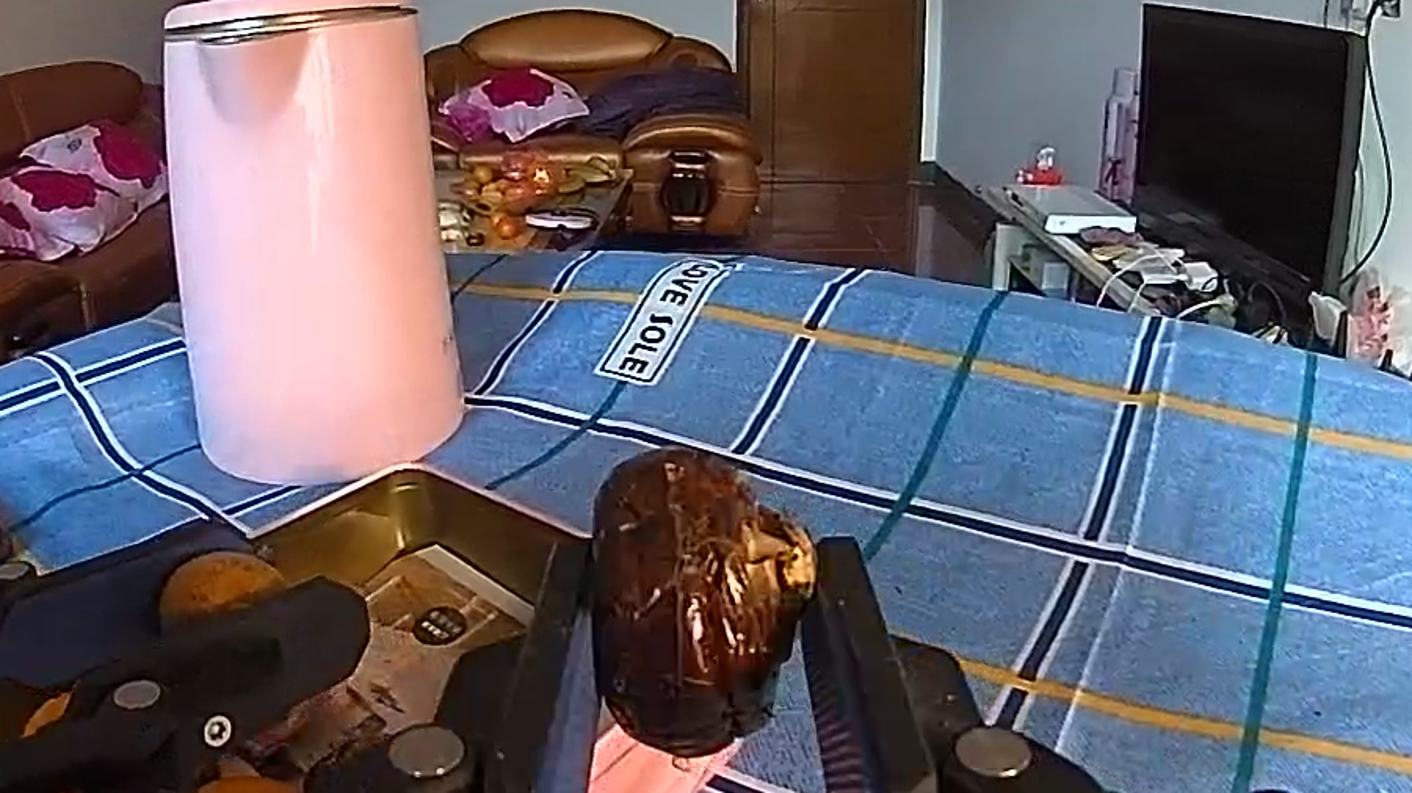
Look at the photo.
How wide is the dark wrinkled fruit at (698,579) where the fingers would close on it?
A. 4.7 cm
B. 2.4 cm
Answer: B.
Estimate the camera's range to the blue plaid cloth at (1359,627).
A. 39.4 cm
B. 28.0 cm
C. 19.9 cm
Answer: B.
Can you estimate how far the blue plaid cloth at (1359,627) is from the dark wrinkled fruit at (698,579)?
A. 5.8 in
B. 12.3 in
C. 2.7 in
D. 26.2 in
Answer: B.
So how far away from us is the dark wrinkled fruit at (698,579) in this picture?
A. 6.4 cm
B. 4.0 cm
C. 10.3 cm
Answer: C.
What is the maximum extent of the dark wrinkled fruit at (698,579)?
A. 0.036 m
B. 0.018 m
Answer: A.
